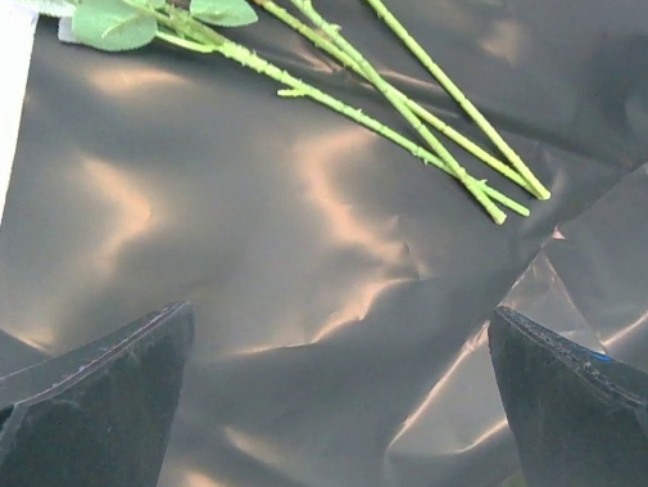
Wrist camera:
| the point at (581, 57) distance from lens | 344 mm. |
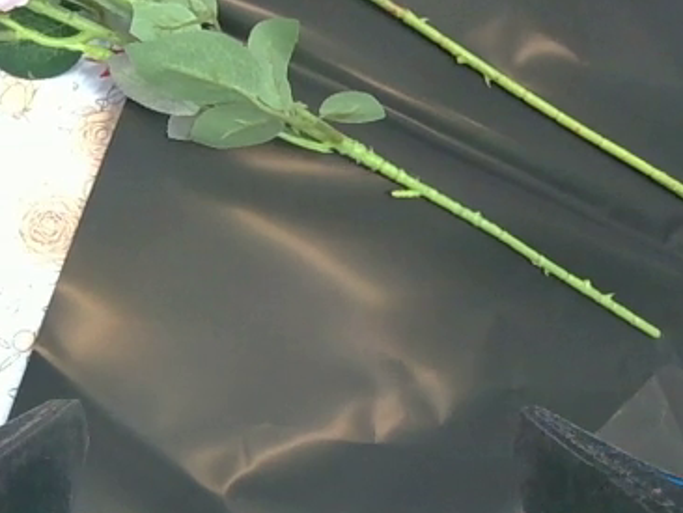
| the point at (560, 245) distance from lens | 397 mm. |
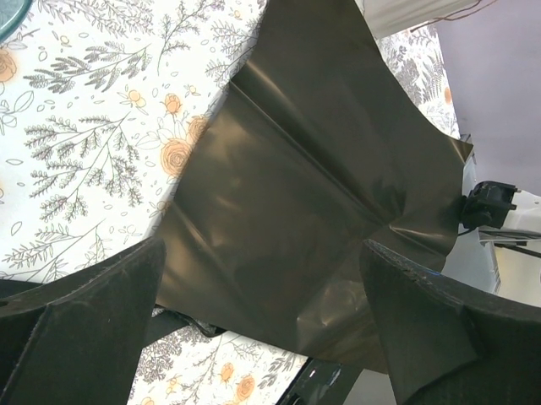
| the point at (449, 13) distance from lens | 500 mm. |
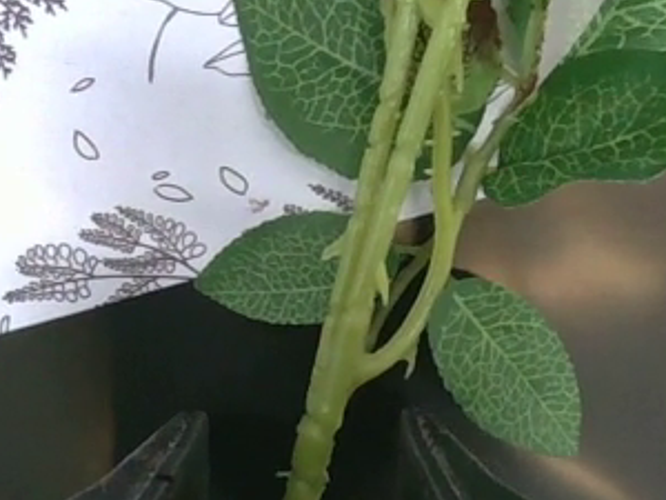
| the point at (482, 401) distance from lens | 149 mm. |
